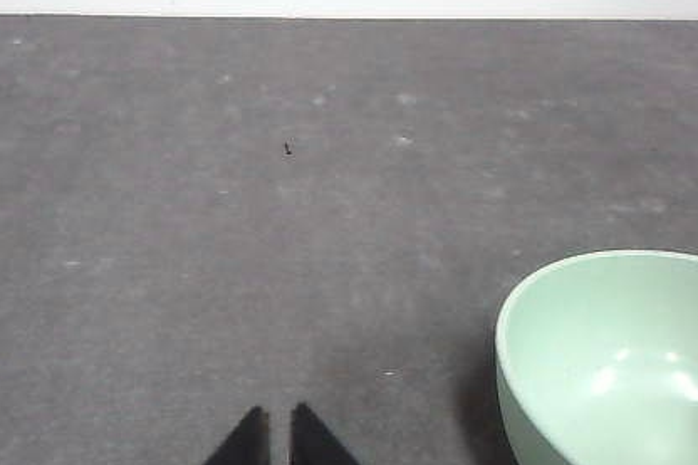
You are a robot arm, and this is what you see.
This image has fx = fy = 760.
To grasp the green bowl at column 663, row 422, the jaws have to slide right.
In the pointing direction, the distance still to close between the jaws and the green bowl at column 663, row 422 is 0.139 metres.
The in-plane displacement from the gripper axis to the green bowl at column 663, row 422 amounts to 0.141 metres to the right and 0.090 metres down.
